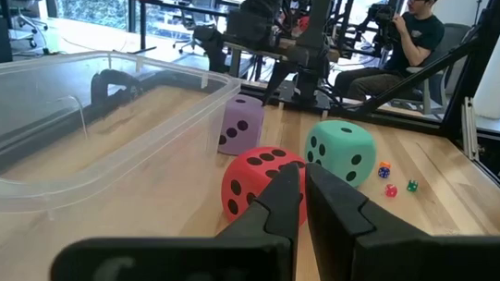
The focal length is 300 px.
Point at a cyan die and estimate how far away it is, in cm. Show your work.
Position in the image: (340, 149)
Opposite edges: (310, 130), (373, 166)
Span in the image = √((373 − 310)² + (166 − 130)²) = 73 px
Physical span ≈ 10.6 cm
Depth = focal length × physical span / span in the image = 300 × 10.6 / 73 = 43.6 cm
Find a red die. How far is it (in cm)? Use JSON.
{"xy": [255, 166], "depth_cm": 31.0}
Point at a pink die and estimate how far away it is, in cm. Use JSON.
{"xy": [391, 190], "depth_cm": 45.0}
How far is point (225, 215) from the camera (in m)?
0.350
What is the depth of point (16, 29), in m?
4.039
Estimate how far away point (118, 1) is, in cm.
435.7
